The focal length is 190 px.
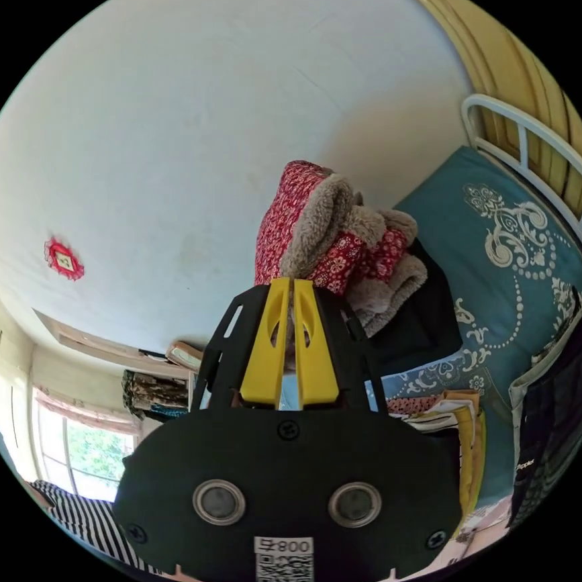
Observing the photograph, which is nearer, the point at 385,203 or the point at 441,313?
the point at 441,313

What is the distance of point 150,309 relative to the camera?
0.78m

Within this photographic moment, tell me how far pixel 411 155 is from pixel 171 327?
4.225 feet

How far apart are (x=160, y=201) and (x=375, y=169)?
1.902 ft

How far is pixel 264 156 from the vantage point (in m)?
0.36

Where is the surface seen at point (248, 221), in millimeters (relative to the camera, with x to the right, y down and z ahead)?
(-120, -194, 496)

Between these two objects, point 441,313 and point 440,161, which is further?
point 440,161

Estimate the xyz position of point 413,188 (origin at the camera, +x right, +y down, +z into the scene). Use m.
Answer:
(0.384, -0.318, 0.465)

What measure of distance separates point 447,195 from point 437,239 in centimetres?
15.1

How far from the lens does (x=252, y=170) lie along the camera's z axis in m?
0.39

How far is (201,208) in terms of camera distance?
43.8cm

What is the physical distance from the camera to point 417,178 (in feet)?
1.44

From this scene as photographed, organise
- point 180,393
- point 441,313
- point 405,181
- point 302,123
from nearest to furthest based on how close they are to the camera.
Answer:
point 441,313
point 302,123
point 405,181
point 180,393

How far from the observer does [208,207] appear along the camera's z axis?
441 mm

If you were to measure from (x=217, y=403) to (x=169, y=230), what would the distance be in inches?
22.56

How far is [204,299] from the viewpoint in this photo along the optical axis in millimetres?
759

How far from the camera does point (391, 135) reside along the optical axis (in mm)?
335
